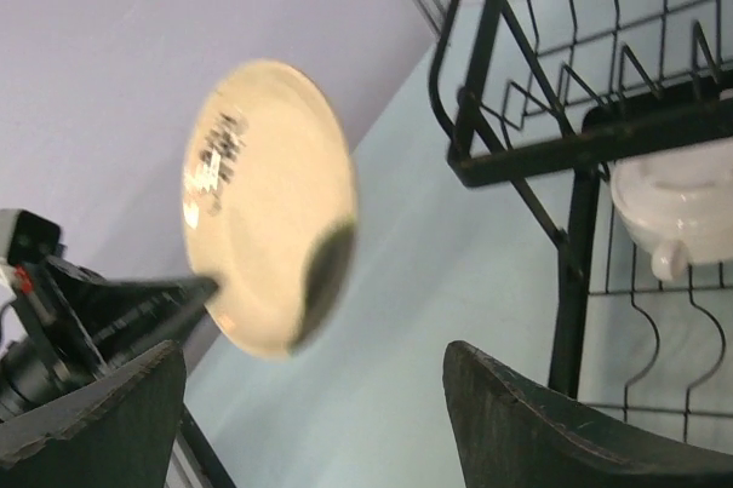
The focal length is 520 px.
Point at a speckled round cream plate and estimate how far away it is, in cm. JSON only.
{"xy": [269, 190], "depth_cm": 29.0}
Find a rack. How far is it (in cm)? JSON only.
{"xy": [689, 356], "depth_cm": 34.1}
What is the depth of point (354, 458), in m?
0.502
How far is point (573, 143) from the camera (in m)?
0.205
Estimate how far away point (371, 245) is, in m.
0.636
